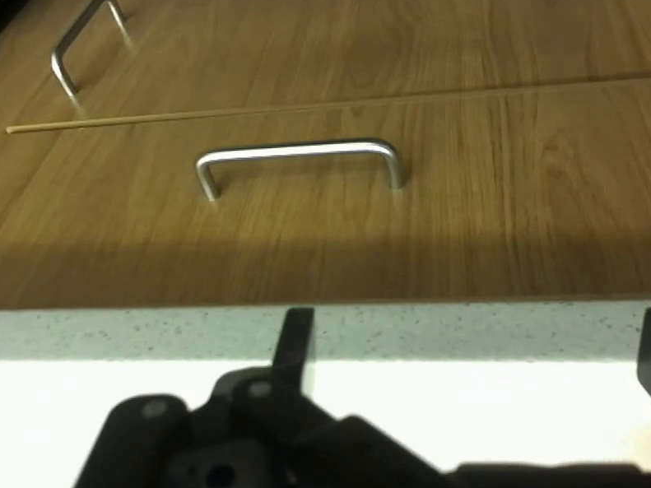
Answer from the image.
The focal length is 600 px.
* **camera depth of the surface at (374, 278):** 281 millimetres
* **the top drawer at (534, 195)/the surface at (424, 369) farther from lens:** The top drawer at (534, 195)
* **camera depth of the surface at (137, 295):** 306 millimetres
